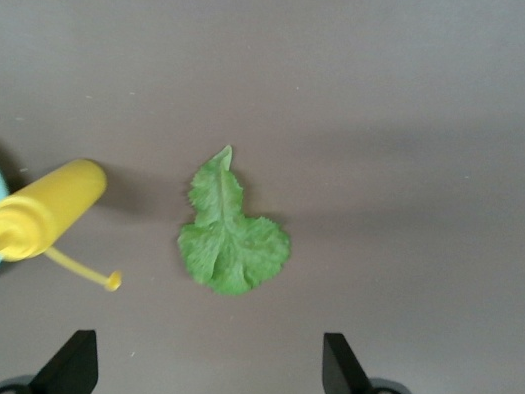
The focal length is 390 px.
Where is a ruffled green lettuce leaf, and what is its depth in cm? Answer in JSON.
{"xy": [228, 234], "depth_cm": 41.9}
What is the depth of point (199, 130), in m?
0.394
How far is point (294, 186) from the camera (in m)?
0.416
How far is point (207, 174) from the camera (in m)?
0.402
